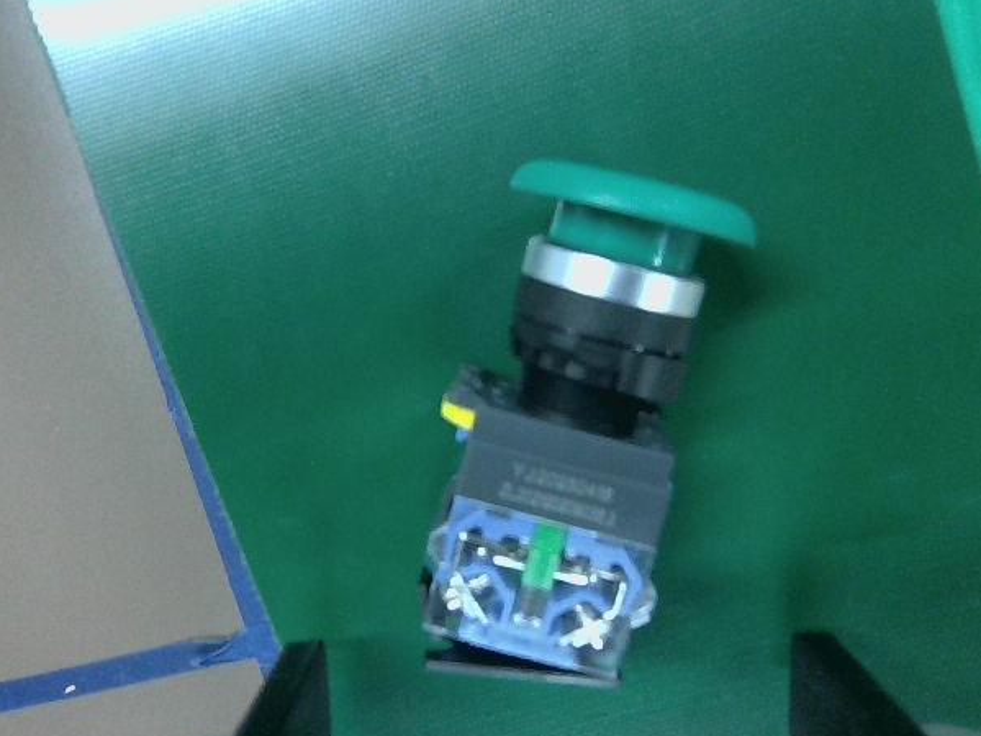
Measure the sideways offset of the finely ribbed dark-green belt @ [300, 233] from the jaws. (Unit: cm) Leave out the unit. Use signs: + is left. 4.8
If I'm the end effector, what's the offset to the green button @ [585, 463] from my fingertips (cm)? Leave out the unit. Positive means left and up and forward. -0.1, 5.2, -4.6
